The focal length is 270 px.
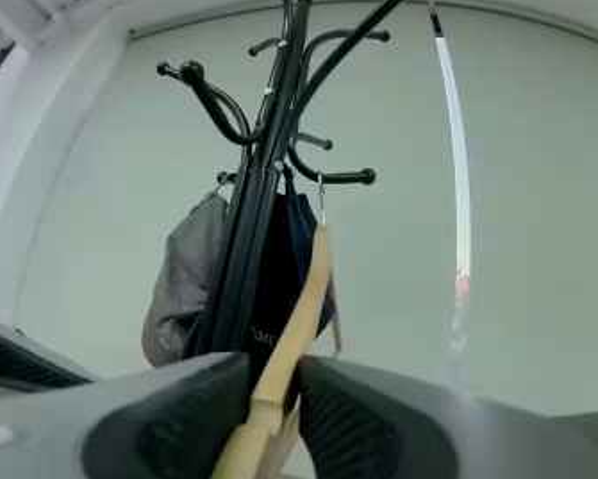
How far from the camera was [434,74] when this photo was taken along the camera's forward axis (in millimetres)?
829

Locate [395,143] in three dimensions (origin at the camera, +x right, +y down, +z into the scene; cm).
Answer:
(29.8, -28.8, 77.8)

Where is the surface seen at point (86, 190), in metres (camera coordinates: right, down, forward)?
(-0.927, -0.206, 0.962)

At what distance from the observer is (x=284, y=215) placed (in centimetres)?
29.2

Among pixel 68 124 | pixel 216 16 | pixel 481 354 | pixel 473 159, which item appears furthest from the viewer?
pixel 216 16

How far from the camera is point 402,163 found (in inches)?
29.86

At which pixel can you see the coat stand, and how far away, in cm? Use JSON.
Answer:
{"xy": [275, 172], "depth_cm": 28.0}

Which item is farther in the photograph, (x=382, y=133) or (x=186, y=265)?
(x=382, y=133)

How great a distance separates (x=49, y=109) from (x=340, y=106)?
1.40 m

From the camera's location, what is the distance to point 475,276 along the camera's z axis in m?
0.65

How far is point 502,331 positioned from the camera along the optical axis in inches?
23.52

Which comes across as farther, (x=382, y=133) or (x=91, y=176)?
(x=91, y=176)

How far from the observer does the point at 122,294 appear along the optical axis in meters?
0.79

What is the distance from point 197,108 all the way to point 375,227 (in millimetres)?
828

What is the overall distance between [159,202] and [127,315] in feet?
1.32

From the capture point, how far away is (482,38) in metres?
0.85

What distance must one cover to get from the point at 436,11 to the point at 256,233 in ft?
4.54

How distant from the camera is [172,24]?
3.938 feet

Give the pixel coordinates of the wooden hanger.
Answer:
(281,381)
